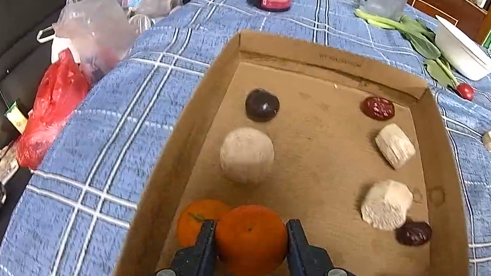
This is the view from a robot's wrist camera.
Q: Is the blue checked cloth at <104, 146> closer to the image's right edge than to its left edge?
A: no
Q: Cropping slivers off the image's lower edge, which object is lost sooner, the pale ball or the dark plum?
A: the pale ball
